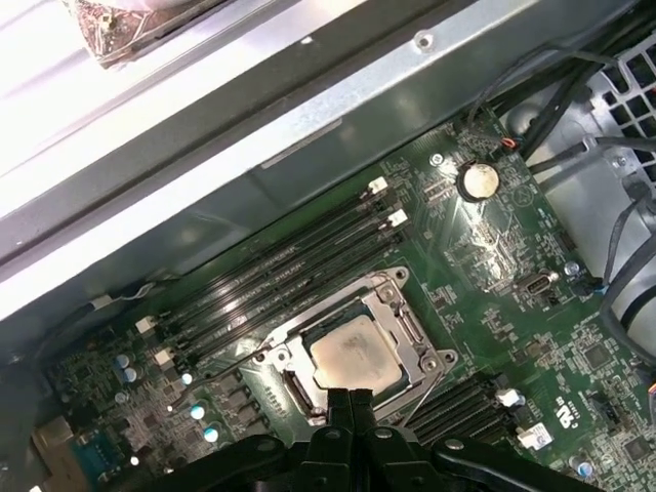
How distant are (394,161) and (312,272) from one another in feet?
0.261

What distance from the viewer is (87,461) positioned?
22.5cm

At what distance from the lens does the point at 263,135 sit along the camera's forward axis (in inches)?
3.43

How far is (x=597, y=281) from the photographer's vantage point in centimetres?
21.8

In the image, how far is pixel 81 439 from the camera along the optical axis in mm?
230

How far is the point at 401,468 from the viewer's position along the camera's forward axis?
0.302 ft

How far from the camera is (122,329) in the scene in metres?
0.236

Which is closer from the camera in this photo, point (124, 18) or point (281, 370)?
point (281, 370)

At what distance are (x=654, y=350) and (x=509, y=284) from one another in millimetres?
105

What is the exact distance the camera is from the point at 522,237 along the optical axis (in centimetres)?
23.5

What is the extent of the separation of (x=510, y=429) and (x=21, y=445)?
0.244 meters

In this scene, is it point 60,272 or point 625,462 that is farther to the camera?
point 625,462

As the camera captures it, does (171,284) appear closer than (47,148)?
Yes

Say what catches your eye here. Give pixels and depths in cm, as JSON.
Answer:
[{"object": "chip", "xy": [355, 355], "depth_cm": 22.7}]

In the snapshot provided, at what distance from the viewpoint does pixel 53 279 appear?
8.7 cm

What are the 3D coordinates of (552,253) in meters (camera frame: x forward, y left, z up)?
(0.235, -0.132, -0.002)

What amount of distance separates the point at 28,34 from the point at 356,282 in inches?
10.46

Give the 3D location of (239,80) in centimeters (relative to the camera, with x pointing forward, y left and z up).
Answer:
(8.6, 1.8, 3.6)
